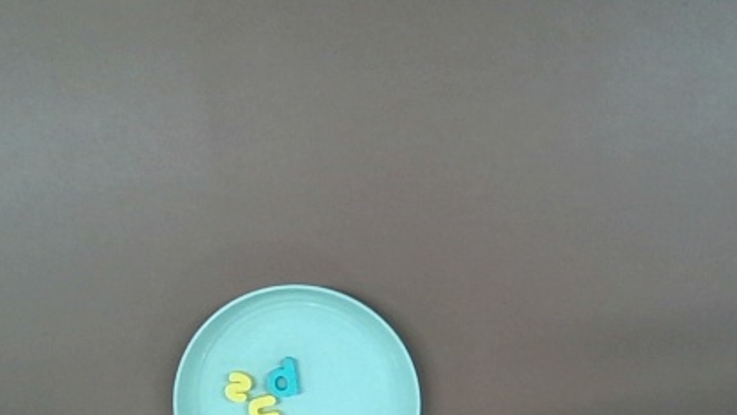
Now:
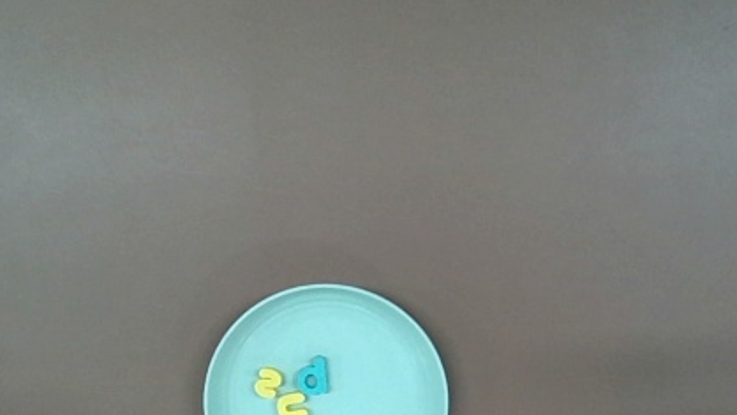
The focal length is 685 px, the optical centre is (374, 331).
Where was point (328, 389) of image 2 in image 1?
[299, 390]
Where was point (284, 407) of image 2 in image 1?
[256, 410]
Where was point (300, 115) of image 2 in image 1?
[255, 115]
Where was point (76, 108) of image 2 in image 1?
[29, 119]
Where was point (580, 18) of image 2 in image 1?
[535, 1]
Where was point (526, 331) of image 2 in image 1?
[496, 322]
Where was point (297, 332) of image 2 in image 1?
[264, 335]
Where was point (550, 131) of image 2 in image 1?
[511, 118]
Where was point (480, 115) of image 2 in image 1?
[438, 105]
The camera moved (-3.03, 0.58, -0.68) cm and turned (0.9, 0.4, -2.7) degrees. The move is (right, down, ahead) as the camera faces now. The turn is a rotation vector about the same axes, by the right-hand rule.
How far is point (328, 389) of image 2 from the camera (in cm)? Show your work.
Same point in image 1: (299, 390)
Lens distortion: small
Corrected for the turn = (299, 390) rotated by (-0.9, -0.4, 2.7) degrees = (291, 397)
Parallax in x = 291 - 328 = -37 px
Pixels from centre = 291 - 374 = -83 px
Depth = (focal length × move right - pixels from centre × move ahead) / parallax = (685 × (-3.03) - (-83) × (-0.68)) / (-37) = (-2075.55 - 56.44) / (-37) = -2131.99 / (-37) = 57.6 cm
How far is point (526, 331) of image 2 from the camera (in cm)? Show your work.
Same point in image 1: (496, 322)
Lens distortion: small
Corrected for the turn = (496, 322) rotated by (-0.9, -0.4, 2.7) degrees = (491, 338)
Parallax in x = 491 - 526 = -35 px
Pixels from centre = 491 - 374 = 117 px
Depth = (focal length × move right - pixels from centre × move ahead) / parallax = (685 × (-3.03) - 117 × (-0.68)) / (-35) = (-2075.55 - (-79.56)) / (-35) = -1995.99 / (-35) = 57.0 cm
